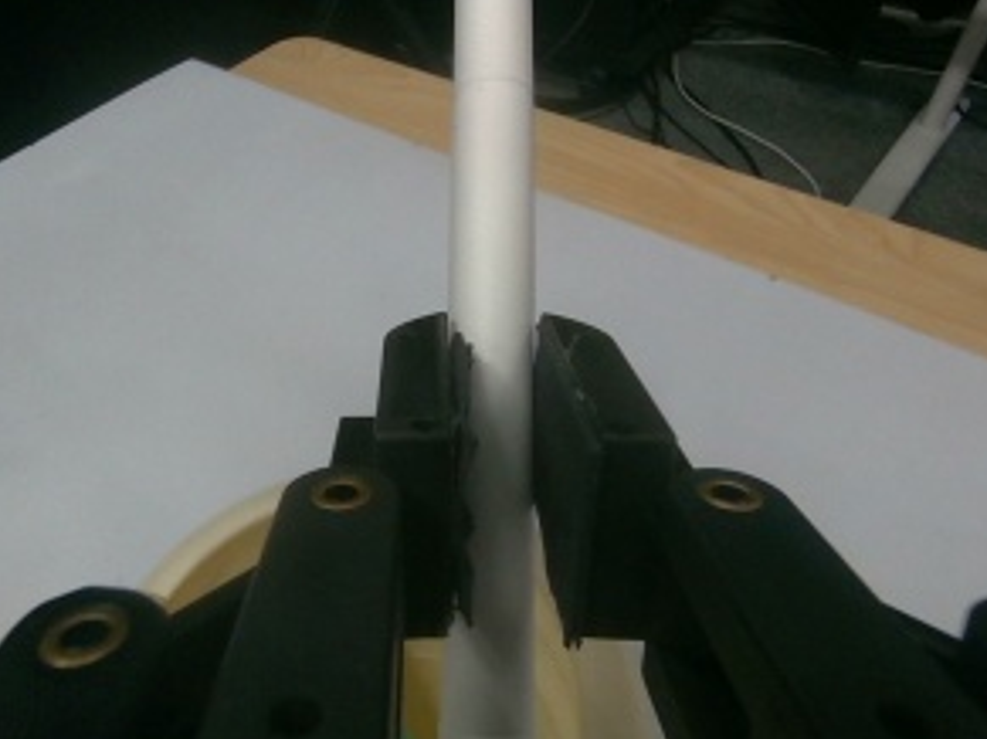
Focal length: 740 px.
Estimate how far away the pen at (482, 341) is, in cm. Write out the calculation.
Real span ≈ 1.1 cm
Opposite edges: (448, 341), (529, 343)
Apparent span = √((529 - 448)² + (343 - 341)²) = 81 px
Depth = focal length × real span / apparent span = 740 × 1.1 / 81 = 10.0 cm
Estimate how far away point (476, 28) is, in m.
0.116
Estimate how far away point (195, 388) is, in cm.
30.2
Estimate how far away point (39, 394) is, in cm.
30.7
